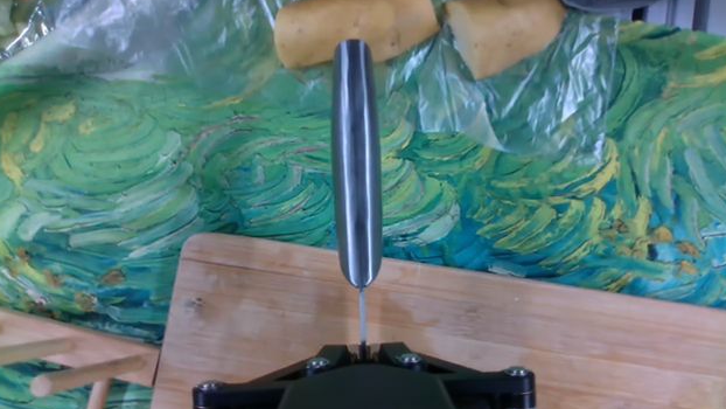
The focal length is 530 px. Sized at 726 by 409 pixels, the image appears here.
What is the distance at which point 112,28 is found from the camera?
1.074 ft

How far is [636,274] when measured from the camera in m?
0.328

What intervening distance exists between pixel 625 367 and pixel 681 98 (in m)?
0.175

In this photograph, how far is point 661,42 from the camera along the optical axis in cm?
35.5

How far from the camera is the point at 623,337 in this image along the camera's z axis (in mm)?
308

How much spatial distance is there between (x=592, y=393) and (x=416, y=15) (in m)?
0.247

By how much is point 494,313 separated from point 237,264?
0.151m

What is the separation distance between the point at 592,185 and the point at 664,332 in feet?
0.313

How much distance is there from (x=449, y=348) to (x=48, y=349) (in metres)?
0.219

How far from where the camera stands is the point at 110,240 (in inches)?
13.12

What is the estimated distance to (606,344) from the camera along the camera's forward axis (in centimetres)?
30.7

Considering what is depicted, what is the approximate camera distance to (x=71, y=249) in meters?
0.333

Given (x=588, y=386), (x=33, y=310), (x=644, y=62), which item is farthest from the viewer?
(x=644, y=62)

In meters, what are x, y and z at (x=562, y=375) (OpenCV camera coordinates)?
(0.110, 0.095, 0.305)

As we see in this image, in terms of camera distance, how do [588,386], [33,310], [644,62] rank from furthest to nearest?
1. [644,62]
2. [33,310]
3. [588,386]

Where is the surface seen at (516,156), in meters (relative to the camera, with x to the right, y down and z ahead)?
(0.095, -0.032, 0.343)

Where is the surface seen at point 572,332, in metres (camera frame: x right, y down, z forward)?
(0.117, 0.072, 0.308)

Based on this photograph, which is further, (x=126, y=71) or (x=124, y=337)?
(x=126, y=71)

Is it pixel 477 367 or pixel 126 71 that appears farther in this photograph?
pixel 126 71

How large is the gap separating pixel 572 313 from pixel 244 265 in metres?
0.191

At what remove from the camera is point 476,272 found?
0.314 metres

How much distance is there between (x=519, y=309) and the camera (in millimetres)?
310

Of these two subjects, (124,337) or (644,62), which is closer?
(124,337)
